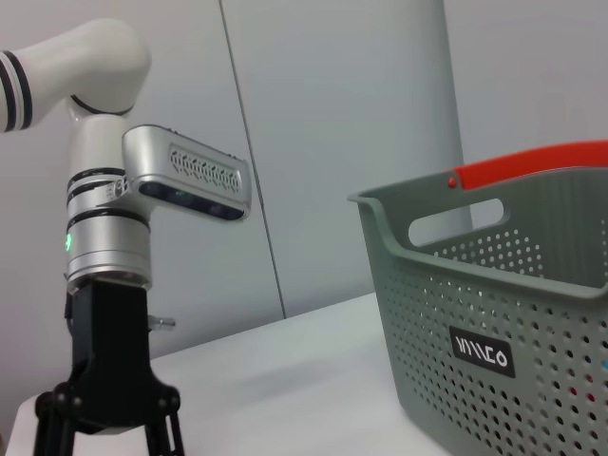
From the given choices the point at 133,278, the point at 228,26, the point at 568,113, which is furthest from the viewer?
the point at 228,26

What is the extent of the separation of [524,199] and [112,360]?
0.412m

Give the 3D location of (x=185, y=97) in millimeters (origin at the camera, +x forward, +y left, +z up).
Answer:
(808, 174, 185)

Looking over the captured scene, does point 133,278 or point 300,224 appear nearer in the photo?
point 133,278

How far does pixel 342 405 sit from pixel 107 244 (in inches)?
10.66

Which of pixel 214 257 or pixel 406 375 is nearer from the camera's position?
pixel 406 375

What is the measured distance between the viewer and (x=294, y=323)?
31.88 inches

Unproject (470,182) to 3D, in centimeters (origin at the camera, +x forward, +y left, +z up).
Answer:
(56.5, -15.7, 4.6)

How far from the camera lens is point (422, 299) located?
41.5 cm

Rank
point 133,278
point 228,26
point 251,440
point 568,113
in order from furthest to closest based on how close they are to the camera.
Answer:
point 228,26 > point 568,113 > point 251,440 > point 133,278

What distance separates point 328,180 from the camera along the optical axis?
88.9cm

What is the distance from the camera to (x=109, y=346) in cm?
39.1

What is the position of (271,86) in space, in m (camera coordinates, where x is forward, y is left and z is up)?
(0.844, 0.057, 0.209)

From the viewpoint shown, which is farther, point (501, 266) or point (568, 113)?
point (568, 113)

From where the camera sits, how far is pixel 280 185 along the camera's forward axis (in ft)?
2.843

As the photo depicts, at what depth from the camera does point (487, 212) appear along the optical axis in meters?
0.905

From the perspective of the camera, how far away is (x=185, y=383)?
0.678 m

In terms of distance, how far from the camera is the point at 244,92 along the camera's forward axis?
833mm

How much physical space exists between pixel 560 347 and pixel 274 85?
2.083 feet

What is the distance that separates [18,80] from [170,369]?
40.6 cm

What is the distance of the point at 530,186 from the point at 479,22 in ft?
1.109

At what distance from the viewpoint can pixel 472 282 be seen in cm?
35.1

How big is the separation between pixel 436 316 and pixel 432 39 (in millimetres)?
634
